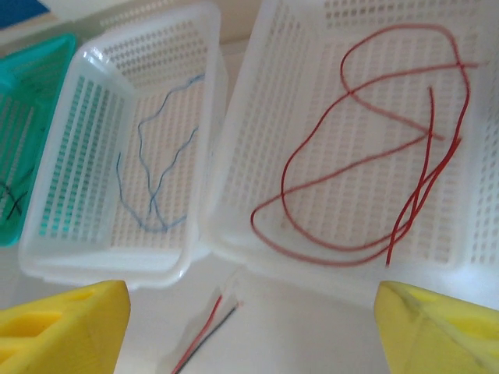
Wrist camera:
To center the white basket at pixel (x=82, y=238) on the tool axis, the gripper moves 24.5cm left and 19.2cm down.
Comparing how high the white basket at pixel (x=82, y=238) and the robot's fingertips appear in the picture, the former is higher.
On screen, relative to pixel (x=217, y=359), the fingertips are higher.
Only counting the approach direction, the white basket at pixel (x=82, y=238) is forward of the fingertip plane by 29.0cm.
